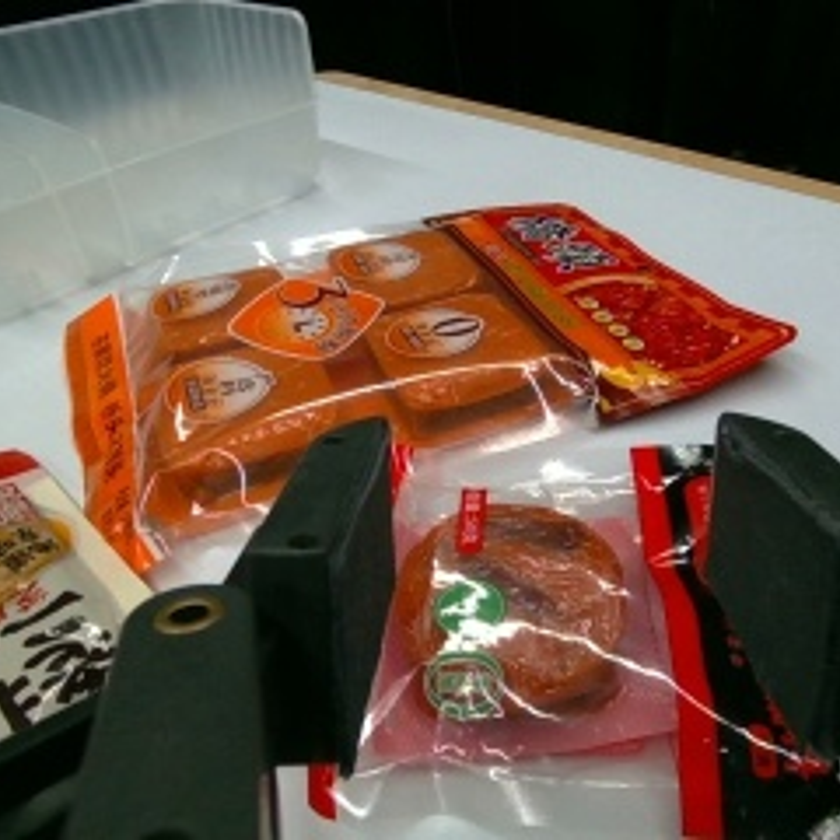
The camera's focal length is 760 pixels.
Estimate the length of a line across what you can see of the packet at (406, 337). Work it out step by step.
True size ≈ 25.5 cm
Edge pixels: (80, 449), (646, 255)
Size in the image = √((646 - 80)² + (449 - 255)²) = 598 px
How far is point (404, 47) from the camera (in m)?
1.514
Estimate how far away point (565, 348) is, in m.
0.283
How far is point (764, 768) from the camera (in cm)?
16.7
